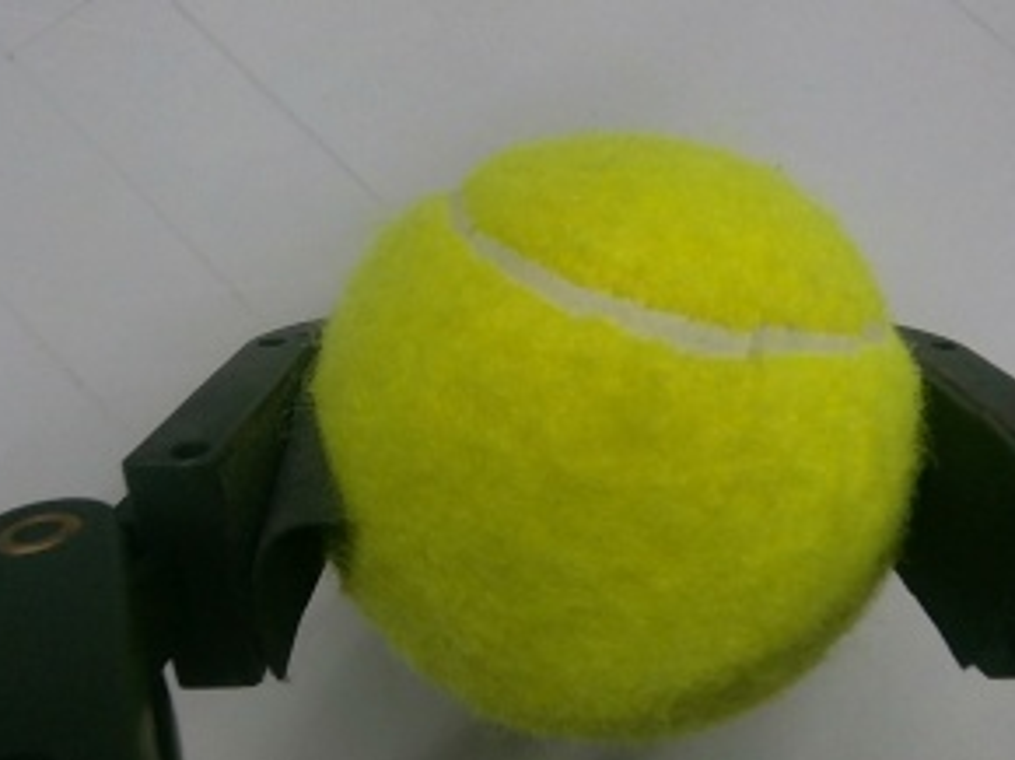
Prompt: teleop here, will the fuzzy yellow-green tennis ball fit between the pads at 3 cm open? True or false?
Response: false

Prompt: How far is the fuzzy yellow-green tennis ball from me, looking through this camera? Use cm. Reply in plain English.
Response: That's 5.3 cm.

